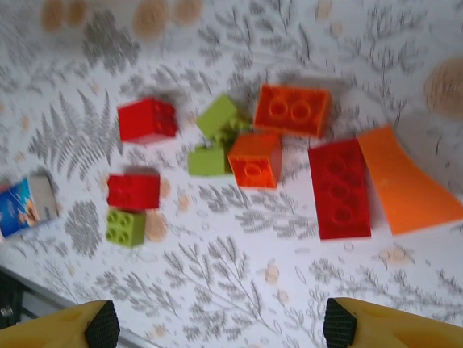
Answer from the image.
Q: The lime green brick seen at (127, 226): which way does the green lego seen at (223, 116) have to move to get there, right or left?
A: left
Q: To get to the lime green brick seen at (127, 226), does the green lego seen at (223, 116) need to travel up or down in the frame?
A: down
